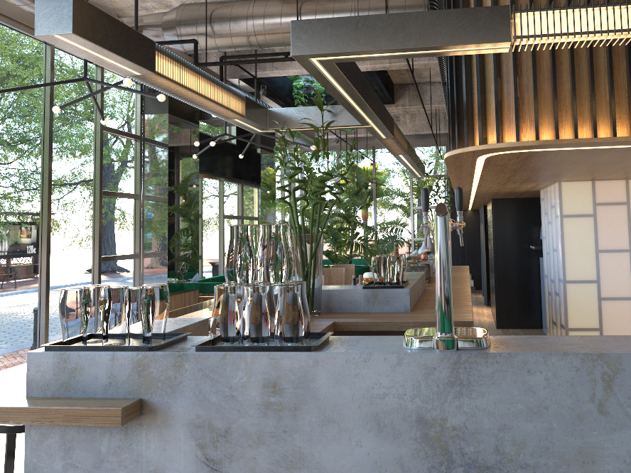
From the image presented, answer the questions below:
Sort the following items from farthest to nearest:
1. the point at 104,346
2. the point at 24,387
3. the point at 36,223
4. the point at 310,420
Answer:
the point at 36,223 → the point at 24,387 → the point at 104,346 → the point at 310,420

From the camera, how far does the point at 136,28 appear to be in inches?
201

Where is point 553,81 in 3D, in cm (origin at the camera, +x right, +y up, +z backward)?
(131, 85, -330)

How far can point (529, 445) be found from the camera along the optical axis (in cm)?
193

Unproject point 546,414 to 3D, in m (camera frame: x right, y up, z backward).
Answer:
(0.70, -0.54, -1.92)

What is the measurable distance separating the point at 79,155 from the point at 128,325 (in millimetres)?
5992

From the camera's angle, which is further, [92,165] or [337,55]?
[92,165]

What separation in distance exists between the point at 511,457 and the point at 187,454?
1042 mm

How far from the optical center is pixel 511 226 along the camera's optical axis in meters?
9.66

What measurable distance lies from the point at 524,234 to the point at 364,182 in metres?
4.11

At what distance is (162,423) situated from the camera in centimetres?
221

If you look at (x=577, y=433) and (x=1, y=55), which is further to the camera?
(x=1, y=55)

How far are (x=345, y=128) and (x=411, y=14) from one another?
199cm

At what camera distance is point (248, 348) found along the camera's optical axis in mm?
2154

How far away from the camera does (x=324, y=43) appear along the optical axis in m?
2.53

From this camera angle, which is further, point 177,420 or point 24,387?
point 24,387

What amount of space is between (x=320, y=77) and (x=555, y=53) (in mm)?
1415

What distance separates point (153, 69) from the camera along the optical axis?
2849 millimetres

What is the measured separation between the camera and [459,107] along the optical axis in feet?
12.2

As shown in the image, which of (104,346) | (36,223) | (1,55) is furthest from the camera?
(36,223)

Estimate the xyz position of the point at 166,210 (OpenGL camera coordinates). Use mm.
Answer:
(-2037, 370, -8943)

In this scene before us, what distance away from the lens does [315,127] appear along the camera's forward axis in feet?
13.7

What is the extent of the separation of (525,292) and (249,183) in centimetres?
594
